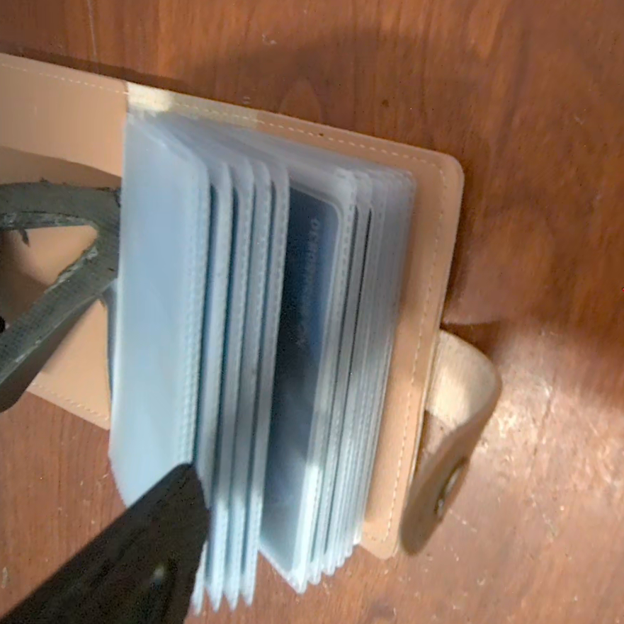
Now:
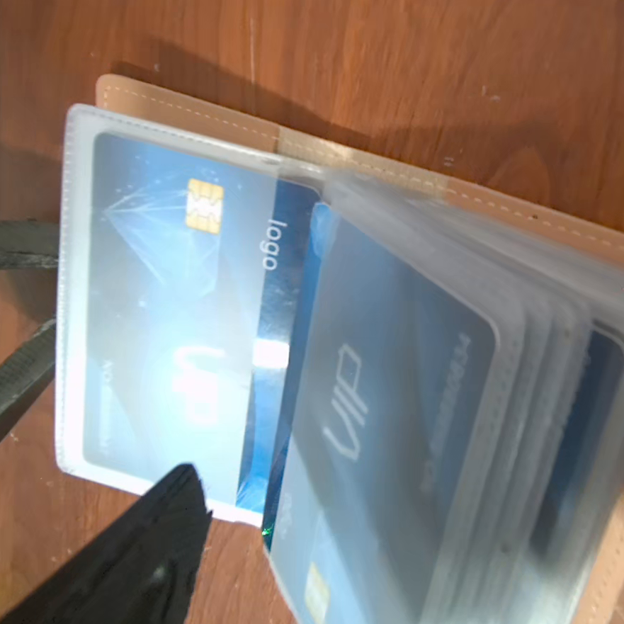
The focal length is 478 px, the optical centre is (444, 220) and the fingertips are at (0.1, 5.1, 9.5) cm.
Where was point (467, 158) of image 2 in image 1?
[260, 94]
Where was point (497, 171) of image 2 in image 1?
[283, 101]
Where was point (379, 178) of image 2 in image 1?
[195, 118]
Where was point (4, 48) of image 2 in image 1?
out of view
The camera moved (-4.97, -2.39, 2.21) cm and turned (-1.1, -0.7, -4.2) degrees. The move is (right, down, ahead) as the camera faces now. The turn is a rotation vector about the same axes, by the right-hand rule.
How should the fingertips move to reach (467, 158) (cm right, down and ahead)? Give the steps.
Match in image 1: (260, 94)
Lens distortion: small
Without the rotation = (260, 94) rotated by (1.1, 0.7, 4.2) degrees = (276, 72)
Shift in x = 276 - 467 = -191 px
Pixels from centre = 276 - 444 = -168 px
Depth = (focal length * move right - pixels from centre * move ahead) / shift = (478 * (-4.97) - (-168) * 2.21) / (-191) = (-2375.66 - (-371.28)) / (-191) = -2004.38 / (-191) = 10.5 cm
Right of the camera = (x - centre x) * depth / focal length = (467 - 444) * 10.5 / 478 = 0.5 cm
Down from the camera = (y - centre y) * depth / focal length = (158 - 220) * 10.5 / 478 = -1.4 cm
Offset = (right, down, depth) - fingertips = (0.5, -1.4, 10.5) - (0.1, 5.1, 9.5) = (0.4, -6.5, 1.0) cm
Is that point where the fingertips would close? no
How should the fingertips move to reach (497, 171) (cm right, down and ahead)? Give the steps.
Match in image 1: (283, 101)
Lens distortion: small
Without the rotation = (283, 101) rotated by (1.1, 0.7, 4.2) degrees = (298, 80)
Shift in x = 298 - 497 = -199 px
Pixels from centre = 298 - 444 = -146 px
Depth = (focal length * move right - pixels from centre * move ahead) / shift = (478 * (-4.97) - (-146) * 2.21) / (-199) = (-2375.66 - (-322.66)) / (-199) = -2053 / (-199) = 10.3 cm
Right of the camera = (x - centre x) * depth / focal length = (497 - 444) * 10.3 / 478 = 1.1 cm
Down from the camera = (y - centre y) * depth / focal length = (171 - 220) * 10.3 / 478 = -1.1 cm
Offset = (right, down, depth) - fingertips = (1.1, -1.1, 10.3) - (0.1, 5.1, 9.5) = (1.0, -6.2, 0.8) cm
Is that point where the fingertips would close? no
